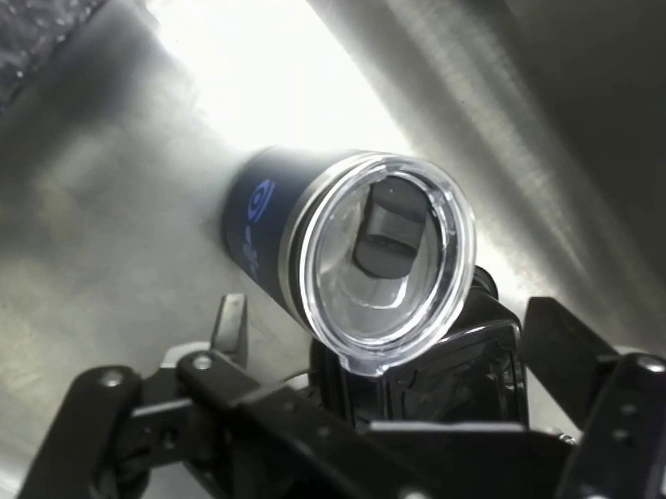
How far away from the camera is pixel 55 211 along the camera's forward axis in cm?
24.5

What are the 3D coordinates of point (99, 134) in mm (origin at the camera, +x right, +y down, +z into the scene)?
(-116, -58, 246)

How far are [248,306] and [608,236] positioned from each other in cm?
27.7

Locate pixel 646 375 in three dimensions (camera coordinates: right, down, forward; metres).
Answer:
(0.068, 0.028, 0.116)

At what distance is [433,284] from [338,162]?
71mm

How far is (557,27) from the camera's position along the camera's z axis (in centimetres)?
28.6

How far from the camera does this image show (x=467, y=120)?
0.340m

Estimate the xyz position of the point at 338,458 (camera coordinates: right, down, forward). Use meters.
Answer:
(0.001, 0.032, 0.079)

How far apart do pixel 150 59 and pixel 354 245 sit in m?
0.142

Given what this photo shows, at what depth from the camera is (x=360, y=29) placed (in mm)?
295

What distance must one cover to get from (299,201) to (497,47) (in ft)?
0.646

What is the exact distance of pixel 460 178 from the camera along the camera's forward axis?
35.1cm

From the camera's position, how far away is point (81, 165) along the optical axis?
0.806ft

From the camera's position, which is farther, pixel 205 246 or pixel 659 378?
pixel 205 246

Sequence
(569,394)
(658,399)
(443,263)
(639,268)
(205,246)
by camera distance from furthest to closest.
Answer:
(639,268)
(205,246)
(443,263)
(569,394)
(658,399)

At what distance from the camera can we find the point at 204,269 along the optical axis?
0.287m

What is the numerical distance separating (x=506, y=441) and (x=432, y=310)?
5.39 inches

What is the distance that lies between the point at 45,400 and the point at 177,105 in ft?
0.569

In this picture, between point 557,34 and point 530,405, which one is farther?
point 530,405

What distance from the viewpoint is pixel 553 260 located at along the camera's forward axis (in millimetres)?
404

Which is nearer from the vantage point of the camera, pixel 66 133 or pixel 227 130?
pixel 66 133

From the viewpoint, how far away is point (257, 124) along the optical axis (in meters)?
0.281

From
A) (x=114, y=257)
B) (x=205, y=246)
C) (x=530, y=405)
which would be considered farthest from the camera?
(x=530, y=405)
